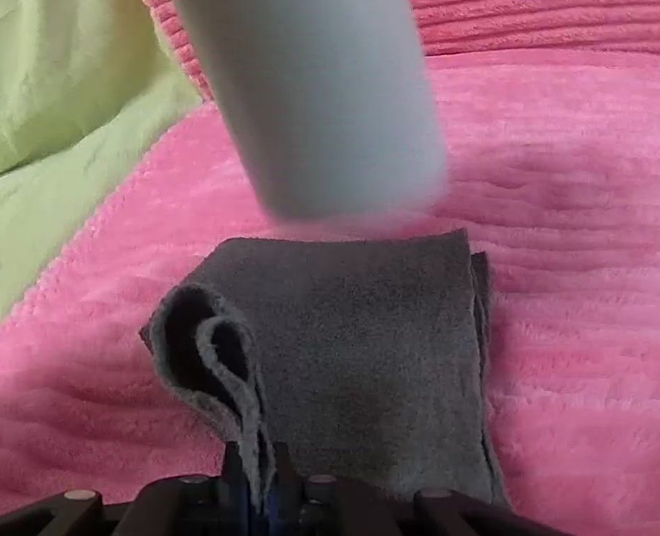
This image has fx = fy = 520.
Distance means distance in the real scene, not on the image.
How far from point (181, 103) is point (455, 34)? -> It's about 31.6 cm.
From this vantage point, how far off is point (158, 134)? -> Its depth is about 54.0 cm.
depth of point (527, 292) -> The camera is 19.7 cm from point (527, 292).
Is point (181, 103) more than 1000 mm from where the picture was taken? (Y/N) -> N
